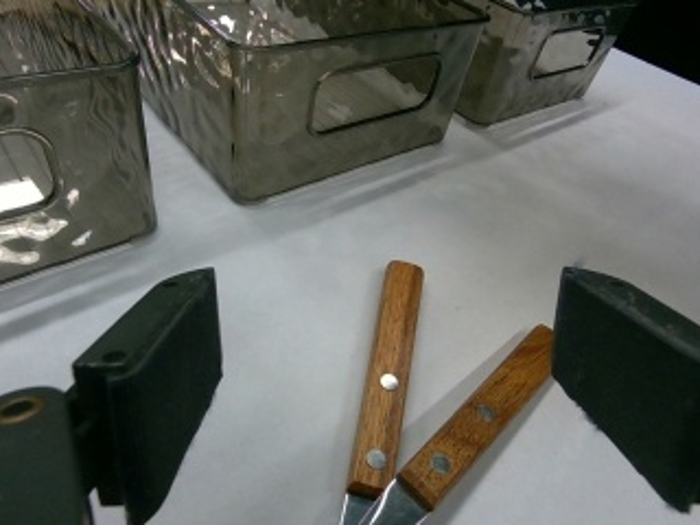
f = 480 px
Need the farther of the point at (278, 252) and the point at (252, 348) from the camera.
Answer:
the point at (278, 252)
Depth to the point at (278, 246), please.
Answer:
~21.5 centimetres
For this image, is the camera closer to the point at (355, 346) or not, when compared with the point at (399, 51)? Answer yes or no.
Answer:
yes
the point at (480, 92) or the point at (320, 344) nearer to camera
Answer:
the point at (320, 344)
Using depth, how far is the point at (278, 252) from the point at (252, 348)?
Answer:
~5.2 centimetres
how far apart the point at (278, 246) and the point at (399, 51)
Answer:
~10.7 centimetres
